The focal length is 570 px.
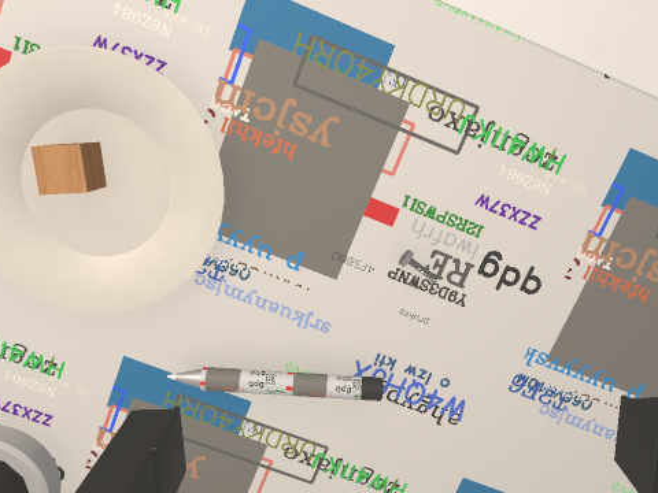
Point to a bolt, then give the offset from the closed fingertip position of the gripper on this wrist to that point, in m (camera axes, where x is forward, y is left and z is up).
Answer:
[417, 266], offset (0.252, -0.043, 0.029)

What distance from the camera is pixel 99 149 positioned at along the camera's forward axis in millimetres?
371

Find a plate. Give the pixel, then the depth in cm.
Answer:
(110, 225), 38.4 cm

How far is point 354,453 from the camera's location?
0.422 m

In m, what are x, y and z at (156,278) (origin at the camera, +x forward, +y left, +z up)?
(0.383, 0.113, -0.021)

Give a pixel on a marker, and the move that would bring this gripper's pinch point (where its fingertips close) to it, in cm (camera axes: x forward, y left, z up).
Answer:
(283, 384), offset (26.5, 4.8, -5.2)

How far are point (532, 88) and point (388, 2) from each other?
0.106 meters

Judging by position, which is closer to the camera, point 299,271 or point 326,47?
point 326,47

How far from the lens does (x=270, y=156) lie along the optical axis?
1.231ft

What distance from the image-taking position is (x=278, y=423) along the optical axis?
1.373 feet

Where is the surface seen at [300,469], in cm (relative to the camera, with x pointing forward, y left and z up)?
(42.6, 2.1, -16.5)

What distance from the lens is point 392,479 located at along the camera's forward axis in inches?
16.79

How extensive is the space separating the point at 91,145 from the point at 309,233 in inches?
5.74

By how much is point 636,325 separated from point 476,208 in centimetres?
14.4

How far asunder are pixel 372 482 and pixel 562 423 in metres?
0.147

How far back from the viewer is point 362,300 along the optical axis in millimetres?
395

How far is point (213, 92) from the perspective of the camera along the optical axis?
36.7 centimetres

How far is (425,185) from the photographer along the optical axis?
37.6 centimetres

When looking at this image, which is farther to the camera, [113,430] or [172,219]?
[113,430]

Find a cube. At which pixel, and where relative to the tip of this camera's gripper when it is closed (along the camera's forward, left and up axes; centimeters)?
(69, 167), offset (21.9, 17.1, 8.9)

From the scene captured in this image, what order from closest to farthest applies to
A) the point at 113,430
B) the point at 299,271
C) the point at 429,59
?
the point at 429,59
the point at 299,271
the point at 113,430
